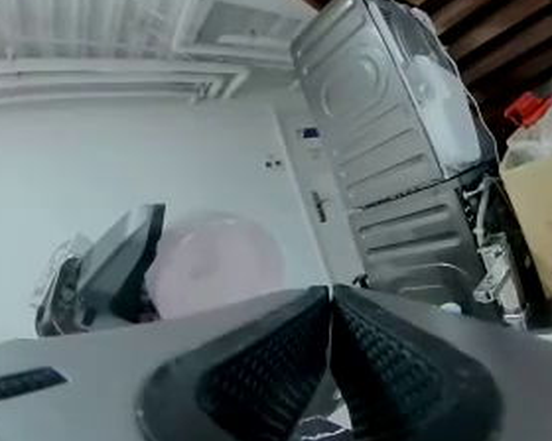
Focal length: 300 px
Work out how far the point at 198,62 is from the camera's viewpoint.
about 213.5 cm
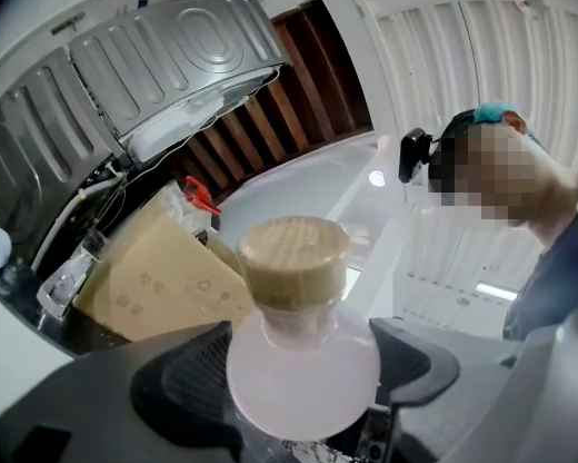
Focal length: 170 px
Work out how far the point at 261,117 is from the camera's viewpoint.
about 150.6 cm
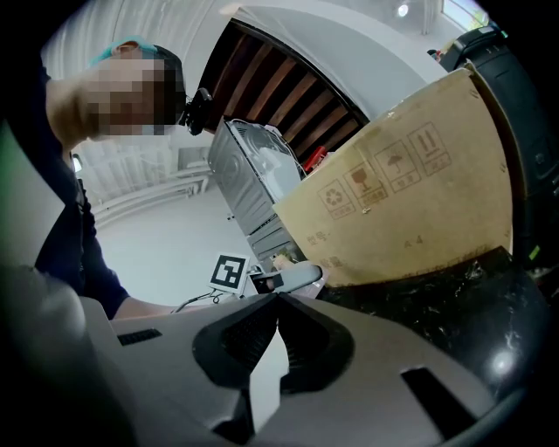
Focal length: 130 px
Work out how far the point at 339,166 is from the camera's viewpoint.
about 20.9 cm
